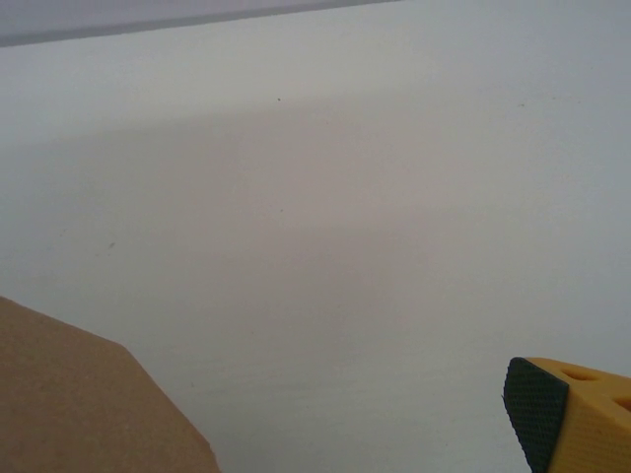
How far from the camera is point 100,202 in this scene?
0.265 meters

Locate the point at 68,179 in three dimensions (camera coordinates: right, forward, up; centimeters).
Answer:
(-17.9, 27.5, 4.0)

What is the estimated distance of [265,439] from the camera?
194 mm

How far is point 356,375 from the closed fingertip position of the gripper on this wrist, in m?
0.124

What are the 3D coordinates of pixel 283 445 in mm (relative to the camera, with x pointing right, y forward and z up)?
(-17, 193, -106)

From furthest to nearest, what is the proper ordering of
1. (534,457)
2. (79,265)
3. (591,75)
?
(591,75) > (79,265) > (534,457)

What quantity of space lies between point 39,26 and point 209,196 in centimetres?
29.3

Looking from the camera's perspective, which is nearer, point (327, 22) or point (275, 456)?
point (275, 456)

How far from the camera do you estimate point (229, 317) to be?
0.225 metres

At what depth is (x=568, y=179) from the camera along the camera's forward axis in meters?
0.274

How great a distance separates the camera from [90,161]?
283mm

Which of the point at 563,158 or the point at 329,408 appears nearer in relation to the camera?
the point at 329,408

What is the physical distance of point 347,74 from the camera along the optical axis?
1.078ft

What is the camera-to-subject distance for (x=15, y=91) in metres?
0.320

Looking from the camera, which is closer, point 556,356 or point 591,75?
point 556,356

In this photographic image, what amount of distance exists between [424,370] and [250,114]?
8.84 inches

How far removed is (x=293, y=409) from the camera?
0.201 meters

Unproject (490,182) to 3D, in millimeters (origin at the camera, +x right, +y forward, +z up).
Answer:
(123, 272, 38)

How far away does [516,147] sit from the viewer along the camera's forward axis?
28.9 cm

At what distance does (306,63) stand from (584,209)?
0.246 metres

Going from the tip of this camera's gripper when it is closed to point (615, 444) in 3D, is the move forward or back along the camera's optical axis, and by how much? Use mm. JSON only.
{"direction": "back", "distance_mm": 30}

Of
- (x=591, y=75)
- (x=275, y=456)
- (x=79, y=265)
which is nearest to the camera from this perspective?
(x=275, y=456)

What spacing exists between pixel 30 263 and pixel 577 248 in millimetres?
351

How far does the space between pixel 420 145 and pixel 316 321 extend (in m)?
0.156

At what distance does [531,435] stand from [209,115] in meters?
0.293

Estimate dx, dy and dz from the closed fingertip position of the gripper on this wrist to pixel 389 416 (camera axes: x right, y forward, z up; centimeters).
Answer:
(3.7, 10.6, -5.8)

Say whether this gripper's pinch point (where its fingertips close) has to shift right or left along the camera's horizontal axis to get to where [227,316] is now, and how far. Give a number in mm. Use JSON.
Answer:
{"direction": "left", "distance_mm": 54}
